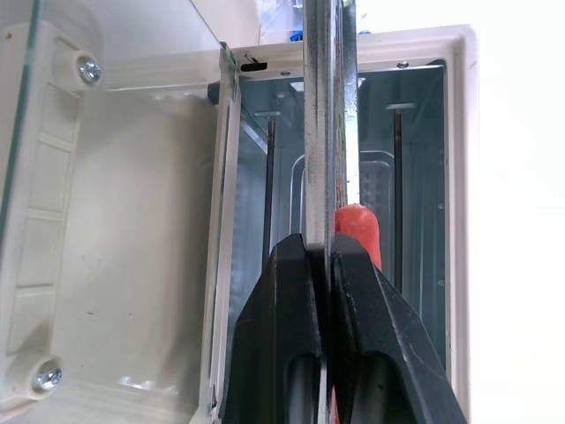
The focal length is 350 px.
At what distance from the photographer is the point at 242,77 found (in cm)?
25.6

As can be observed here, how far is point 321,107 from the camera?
75 mm

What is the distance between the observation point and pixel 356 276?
67mm

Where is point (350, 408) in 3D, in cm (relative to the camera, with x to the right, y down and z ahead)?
(1.3, 3.6, 6.3)

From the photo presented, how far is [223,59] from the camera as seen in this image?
24.7 centimetres

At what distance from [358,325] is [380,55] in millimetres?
233

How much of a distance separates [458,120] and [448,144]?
0.61 inches

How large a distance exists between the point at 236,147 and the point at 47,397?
0.185 meters

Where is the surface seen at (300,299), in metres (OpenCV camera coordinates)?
(0.004, 0.016, 0.063)

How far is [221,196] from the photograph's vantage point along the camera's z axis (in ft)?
0.806

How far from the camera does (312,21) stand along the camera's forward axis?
75 millimetres

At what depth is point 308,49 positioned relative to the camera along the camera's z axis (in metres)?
0.076

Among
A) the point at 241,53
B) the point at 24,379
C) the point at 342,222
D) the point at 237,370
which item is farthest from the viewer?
the point at 241,53

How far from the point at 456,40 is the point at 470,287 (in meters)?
0.153

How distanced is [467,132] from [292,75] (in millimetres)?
121

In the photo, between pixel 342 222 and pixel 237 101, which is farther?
pixel 237 101

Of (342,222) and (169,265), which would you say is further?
(169,265)

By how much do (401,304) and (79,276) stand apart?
19.6cm

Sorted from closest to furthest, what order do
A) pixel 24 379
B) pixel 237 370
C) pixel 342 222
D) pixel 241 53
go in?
1. pixel 237 370
2. pixel 342 222
3. pixel 24 379
4. pixel 241 53

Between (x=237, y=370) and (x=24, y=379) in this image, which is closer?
(x=237, y=370)

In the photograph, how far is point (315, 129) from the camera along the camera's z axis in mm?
75

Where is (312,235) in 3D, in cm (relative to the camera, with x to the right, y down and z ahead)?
(0.7, 0.5, 7.4)

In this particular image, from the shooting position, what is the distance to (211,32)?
0.400 m
